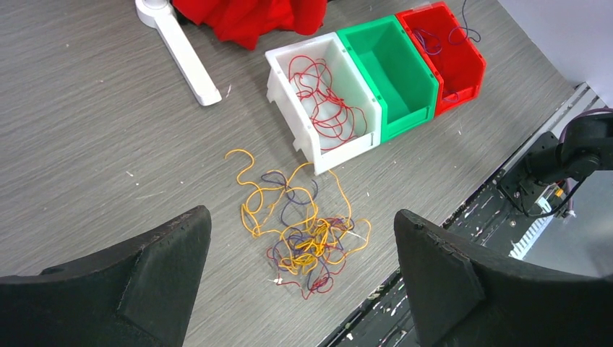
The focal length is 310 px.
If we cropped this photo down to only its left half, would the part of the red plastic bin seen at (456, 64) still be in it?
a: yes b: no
b
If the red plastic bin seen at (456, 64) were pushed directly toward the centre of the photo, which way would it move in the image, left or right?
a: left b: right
a
